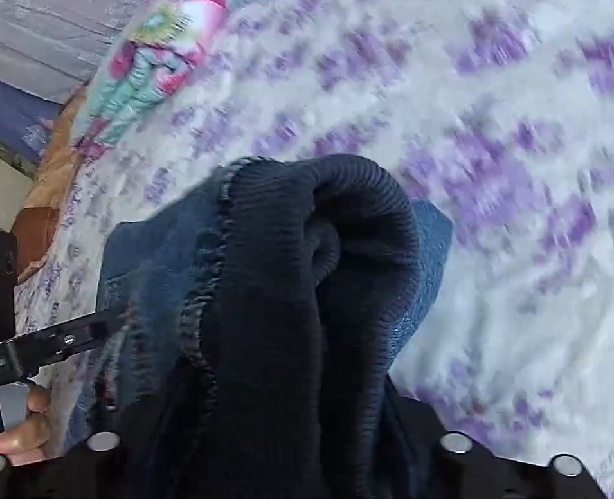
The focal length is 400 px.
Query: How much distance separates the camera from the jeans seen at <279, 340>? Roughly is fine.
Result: Maybe 3 inches.
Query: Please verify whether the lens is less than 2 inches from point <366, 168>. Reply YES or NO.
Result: NO
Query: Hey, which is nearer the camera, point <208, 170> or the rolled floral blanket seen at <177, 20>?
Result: The closer one is point <208, 170>.
